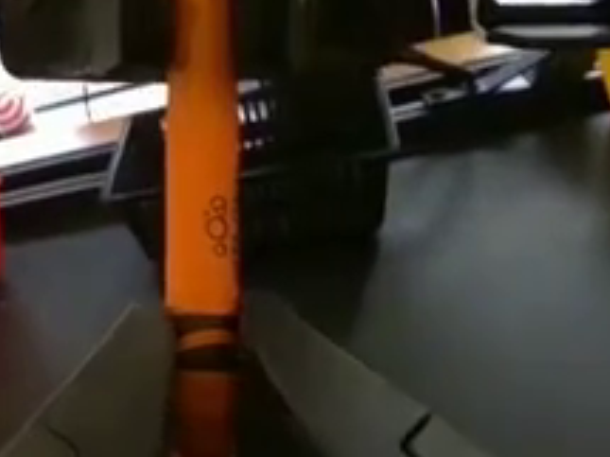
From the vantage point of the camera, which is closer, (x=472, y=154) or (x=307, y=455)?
(x=307, y=455)

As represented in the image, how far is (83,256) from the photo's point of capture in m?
0.54

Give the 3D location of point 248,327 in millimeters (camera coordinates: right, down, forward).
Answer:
(-6, 10, 96)

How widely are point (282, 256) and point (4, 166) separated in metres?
0.25

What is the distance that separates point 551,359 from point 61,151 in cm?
38.2

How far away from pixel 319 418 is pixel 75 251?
489 mm

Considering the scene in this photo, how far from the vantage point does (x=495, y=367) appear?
0.40 meters

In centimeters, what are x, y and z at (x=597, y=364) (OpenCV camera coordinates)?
(10.9, 5.2, 39.5)

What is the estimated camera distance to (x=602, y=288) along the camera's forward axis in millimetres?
438

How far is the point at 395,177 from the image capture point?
558mm

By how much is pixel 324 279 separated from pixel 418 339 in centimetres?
7.0

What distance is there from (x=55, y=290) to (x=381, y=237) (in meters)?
0.18

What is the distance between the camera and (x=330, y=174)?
48.2 cm

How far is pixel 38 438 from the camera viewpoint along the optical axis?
6.9 cm

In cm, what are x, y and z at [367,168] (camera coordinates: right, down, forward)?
(2.9, -3.0, 48.1)

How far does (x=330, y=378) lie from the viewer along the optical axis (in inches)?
3.32

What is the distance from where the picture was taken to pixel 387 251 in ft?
1.61

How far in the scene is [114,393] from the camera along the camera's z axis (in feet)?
0.26

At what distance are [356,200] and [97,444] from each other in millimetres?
424

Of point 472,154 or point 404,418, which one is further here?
point 472,154
